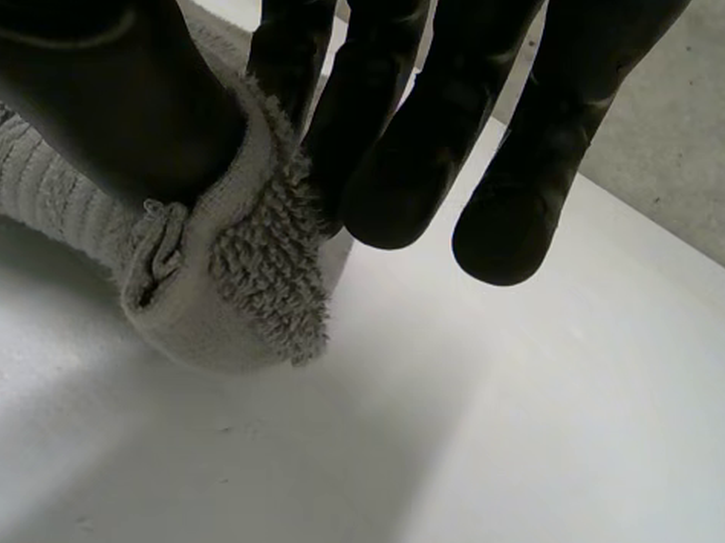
Work out how far the surface at (718,207) is from the camera's viewpoint.
Close to 590 mm.

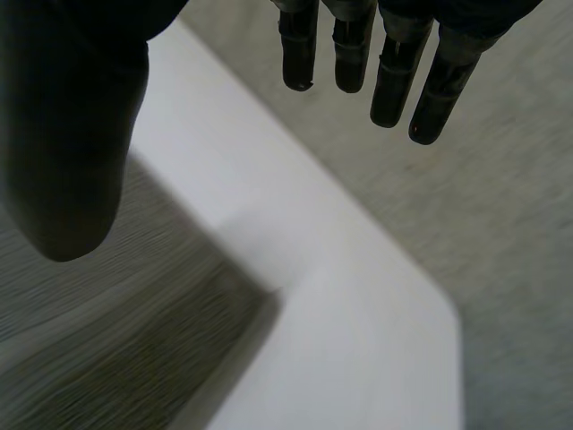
Work out how far the surface at (305,335) is from the camera's viewpoint.
Close to 325 mm.

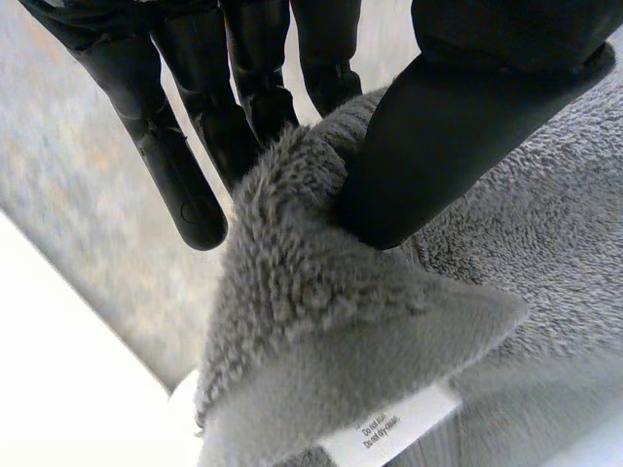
Work out how far the surface at (172,279) is from the camera's viewpoint.
Close to 693 mm.

